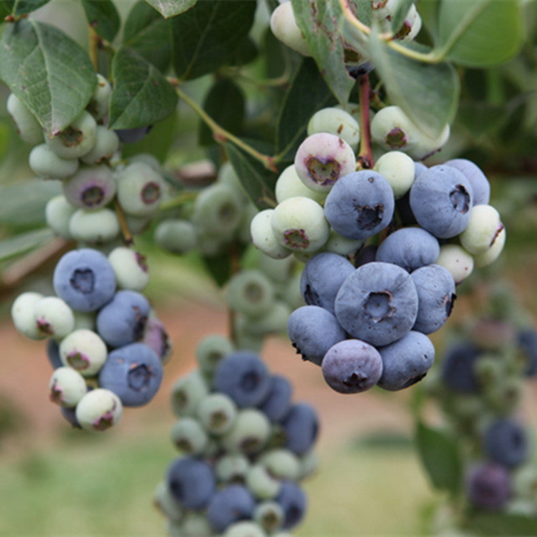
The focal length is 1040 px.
The green leaf at (417, 87) appears at a camera distance of 20.1 cm.
Between the cluster of blueberries at (97, 335) and the blueberry at (377, 303), the distance is 8.0 cm.
From the camera's viewpoint, the closer of the blueberry at (377, 303) and the cluster of blueberries at (97, 335) is the blueberry.
The point at (223, 364) has a depth from the camera of 31.9 cm.
From the lens, the unripe green blueberry at (323, 161) is about 21.3 cm away.
Comparing how far the point at (154, 109) and the point at (342, 268) are from the camera, the farther is the point at (154, 109).
Looking through the camera, the point at (333, 143) is about 21.2 cm away.
